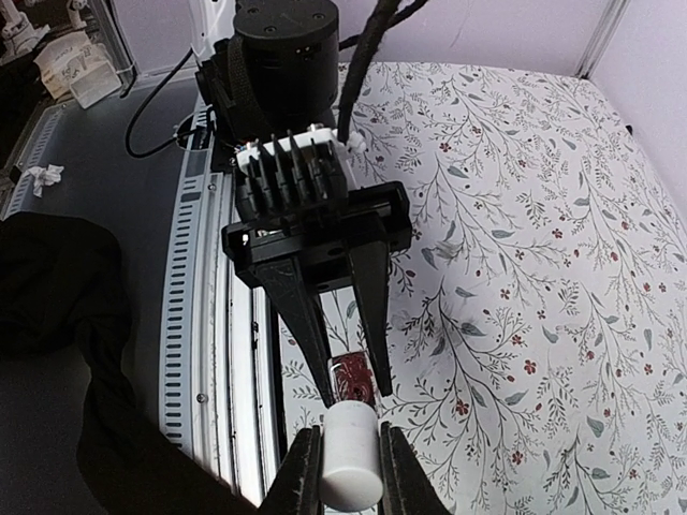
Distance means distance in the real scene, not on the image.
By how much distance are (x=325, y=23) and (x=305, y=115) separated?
56 millimetres

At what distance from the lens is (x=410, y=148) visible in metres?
0.512

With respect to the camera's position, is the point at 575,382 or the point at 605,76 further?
the point at 605,76

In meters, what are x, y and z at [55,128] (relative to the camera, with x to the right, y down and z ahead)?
(-0.586, -0.257, 0.548)

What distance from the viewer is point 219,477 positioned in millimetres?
309

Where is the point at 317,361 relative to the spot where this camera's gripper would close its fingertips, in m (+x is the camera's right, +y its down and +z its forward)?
(-0.015, -0.002, 0.075)

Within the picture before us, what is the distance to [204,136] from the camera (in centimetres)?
51.9

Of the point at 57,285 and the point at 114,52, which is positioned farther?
the point at 114,52

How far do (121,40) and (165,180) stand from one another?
13.83 inches

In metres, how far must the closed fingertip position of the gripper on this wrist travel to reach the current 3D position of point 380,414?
0.278

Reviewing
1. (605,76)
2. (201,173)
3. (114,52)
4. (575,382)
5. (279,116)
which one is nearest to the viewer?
(279,116)

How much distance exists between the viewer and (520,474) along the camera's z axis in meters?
0.313

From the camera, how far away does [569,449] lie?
0.322m

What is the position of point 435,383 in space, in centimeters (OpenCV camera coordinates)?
(9.5, 13.6, 36.3)

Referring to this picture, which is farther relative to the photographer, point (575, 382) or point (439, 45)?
point (439, 45)

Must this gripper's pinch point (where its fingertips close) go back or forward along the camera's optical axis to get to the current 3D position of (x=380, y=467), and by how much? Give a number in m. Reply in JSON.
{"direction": "back", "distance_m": 0.020}

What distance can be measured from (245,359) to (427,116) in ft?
1.469

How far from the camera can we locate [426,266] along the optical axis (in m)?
0.425

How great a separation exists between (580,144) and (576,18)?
32.8cm

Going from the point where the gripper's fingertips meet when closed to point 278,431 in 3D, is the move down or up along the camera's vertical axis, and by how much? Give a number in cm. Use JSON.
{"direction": "down", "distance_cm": 12.7}

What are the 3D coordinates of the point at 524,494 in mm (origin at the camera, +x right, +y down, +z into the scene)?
(193, 257, 302)

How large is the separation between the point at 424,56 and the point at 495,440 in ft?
2.307

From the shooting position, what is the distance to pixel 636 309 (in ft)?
1.309

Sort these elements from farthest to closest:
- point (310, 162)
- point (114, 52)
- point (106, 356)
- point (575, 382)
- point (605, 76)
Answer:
point (605, 76)
point (114, 52)
point (575, 382)
point (106, 356)
point (310, 162)

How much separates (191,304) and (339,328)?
0.568ft

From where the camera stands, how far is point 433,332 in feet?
1.275

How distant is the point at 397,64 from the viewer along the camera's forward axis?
0.616m
